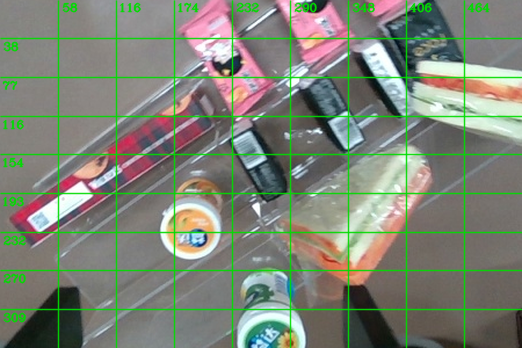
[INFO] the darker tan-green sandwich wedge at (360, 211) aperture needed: 7 centimetres
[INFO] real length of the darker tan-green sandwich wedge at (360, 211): 13 centimetres
